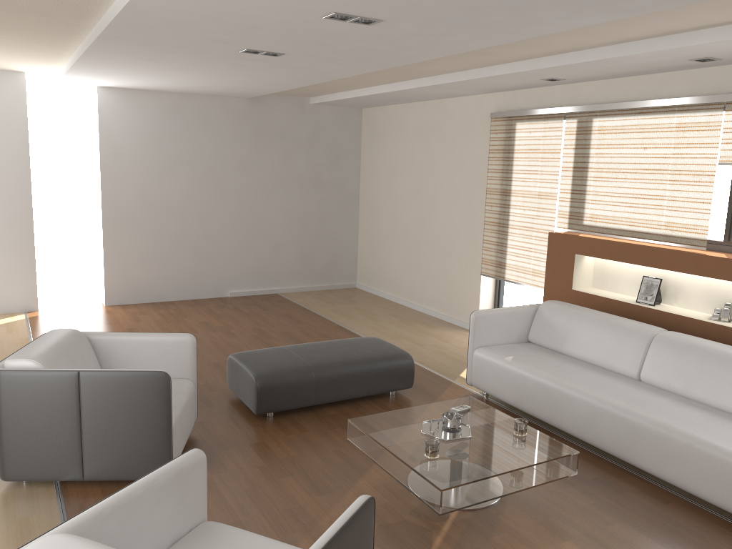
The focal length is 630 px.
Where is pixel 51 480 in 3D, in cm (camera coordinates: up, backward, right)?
(-109, -334, -166)

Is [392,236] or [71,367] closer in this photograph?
[71,367]

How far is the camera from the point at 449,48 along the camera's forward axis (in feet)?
13.6

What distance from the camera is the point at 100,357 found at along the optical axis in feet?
13.0

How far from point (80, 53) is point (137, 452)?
3.29 m

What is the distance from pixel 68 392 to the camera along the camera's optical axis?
3.26 metres

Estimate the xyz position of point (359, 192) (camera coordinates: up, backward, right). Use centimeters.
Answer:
(115, -893, -10)

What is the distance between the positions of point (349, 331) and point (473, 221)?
5.83ft

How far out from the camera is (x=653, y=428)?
3.57m

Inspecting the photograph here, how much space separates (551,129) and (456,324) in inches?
96.0

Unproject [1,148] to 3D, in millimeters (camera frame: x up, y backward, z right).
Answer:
(1334, -6703, -3858)

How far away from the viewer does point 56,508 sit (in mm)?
3173

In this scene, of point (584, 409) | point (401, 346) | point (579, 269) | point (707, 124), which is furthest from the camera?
point (401, 346)

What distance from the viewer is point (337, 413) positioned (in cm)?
450

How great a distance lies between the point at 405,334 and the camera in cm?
666

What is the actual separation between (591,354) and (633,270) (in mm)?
1087

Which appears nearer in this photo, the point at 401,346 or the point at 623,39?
the point at 623,39

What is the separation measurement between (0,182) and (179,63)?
9.69ft

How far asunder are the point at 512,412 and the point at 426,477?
1812mm

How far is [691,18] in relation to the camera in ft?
11.3

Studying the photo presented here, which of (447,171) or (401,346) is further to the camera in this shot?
(447,171)

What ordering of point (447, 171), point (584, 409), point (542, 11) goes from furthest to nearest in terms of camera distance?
point (447, 171)
point (584, 409)
point (542, 11)

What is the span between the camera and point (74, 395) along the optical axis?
128 inches
